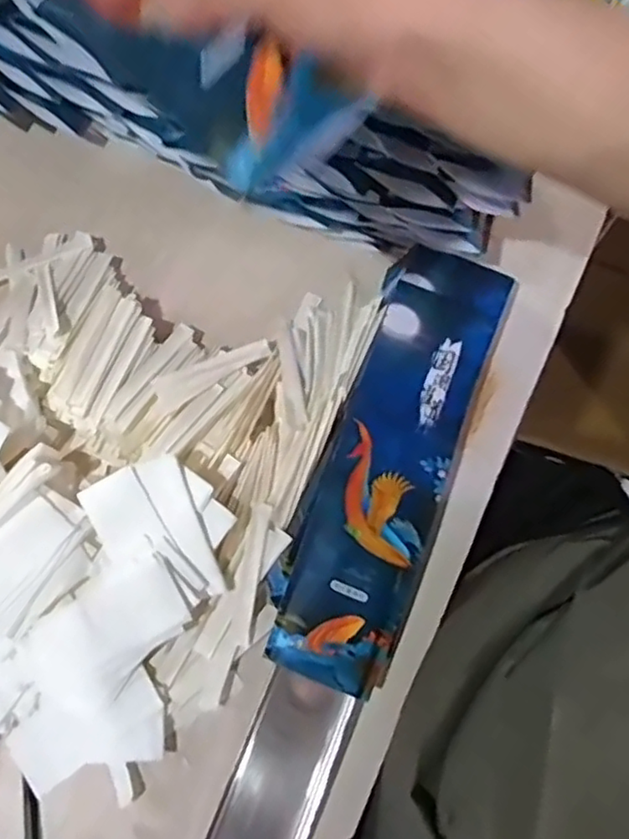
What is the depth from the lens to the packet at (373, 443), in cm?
44.5
